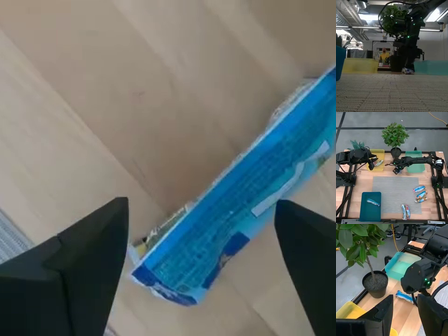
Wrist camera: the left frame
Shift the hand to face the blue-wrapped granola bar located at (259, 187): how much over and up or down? right: 2.1 cm, up: 1.0 cm
